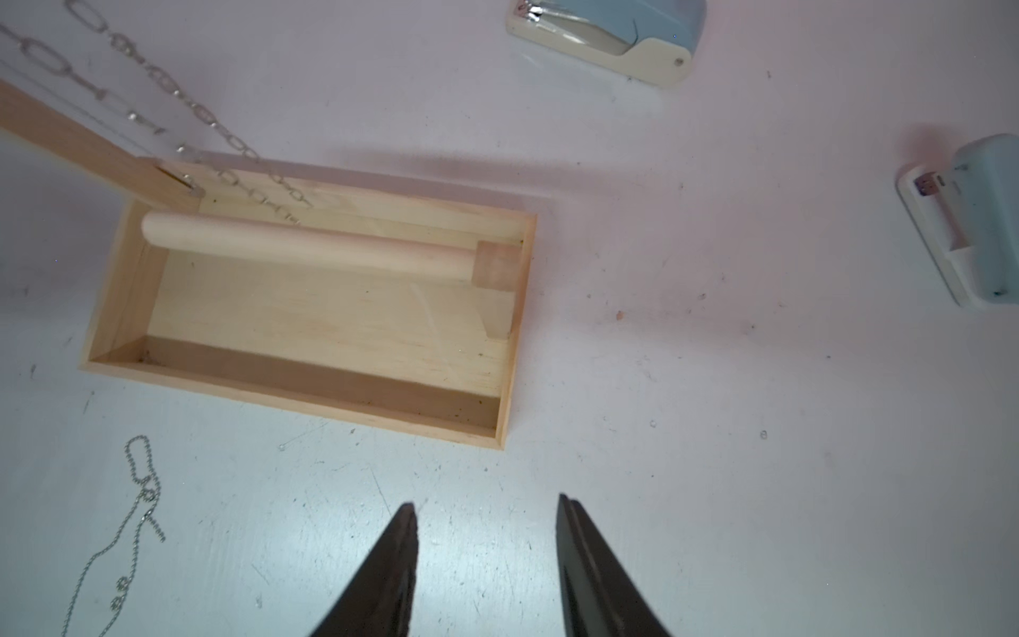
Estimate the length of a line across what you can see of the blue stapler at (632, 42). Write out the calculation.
Real span ~ 12.3 cm
Opposite edges: (537, 42), (698, 42)
Span in the image = 698 - 537 = 161 px
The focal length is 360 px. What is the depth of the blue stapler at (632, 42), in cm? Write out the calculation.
Distance from the camera = focal length * real span / span in the image = 360 * 12.3 / 161 = 27.5 cm
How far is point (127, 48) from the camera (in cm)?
32.3
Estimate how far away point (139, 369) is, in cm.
25.7
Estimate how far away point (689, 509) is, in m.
0.251
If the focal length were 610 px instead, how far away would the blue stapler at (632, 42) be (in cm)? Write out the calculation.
Distance from the camera = focal length * real span / span in the image = 610 * 12.3 / 161 = 46.6 cm
